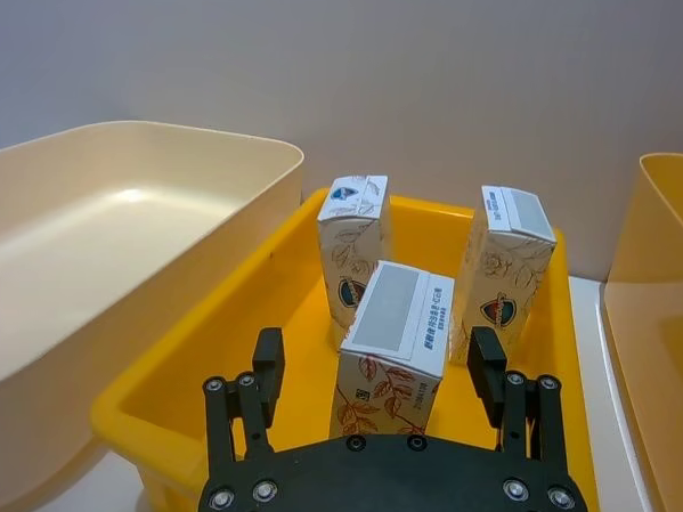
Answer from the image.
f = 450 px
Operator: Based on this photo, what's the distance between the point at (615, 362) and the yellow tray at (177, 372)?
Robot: about 0.276 m
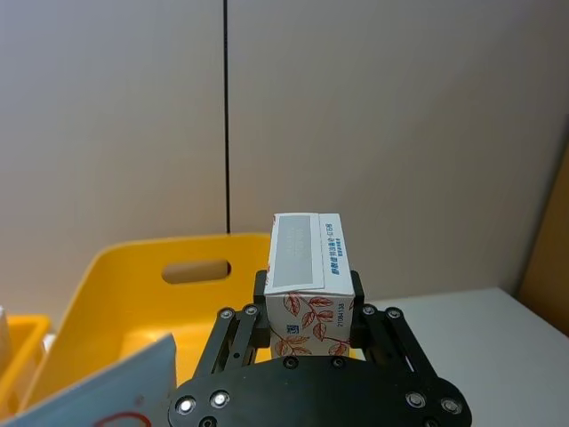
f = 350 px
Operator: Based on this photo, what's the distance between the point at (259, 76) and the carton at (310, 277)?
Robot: about 0.273 m
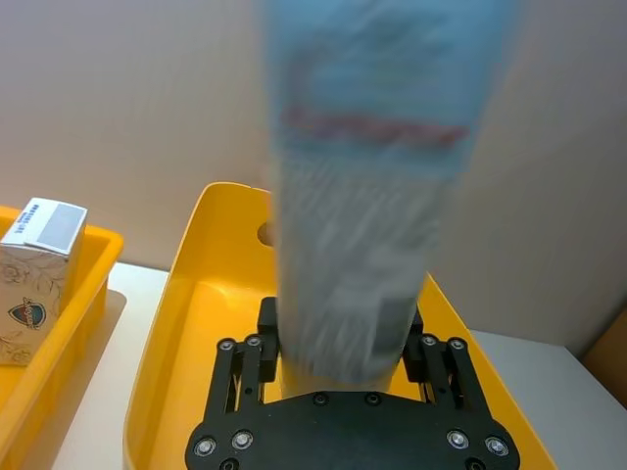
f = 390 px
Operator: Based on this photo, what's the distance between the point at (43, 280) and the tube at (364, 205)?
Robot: about 0.216 m
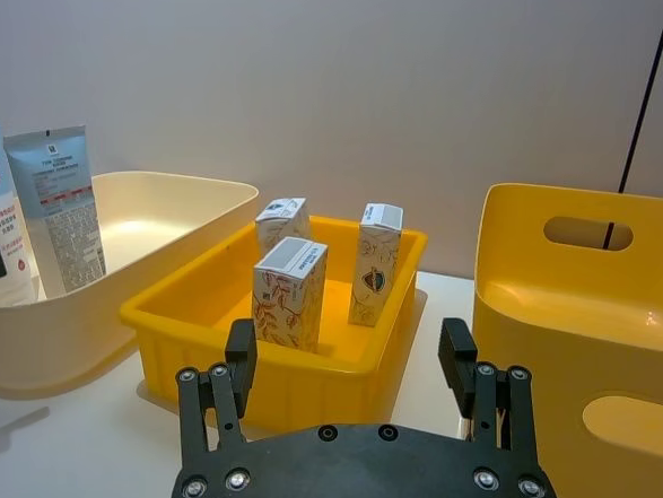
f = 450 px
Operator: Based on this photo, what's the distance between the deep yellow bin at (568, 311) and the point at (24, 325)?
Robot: about 0.480 m
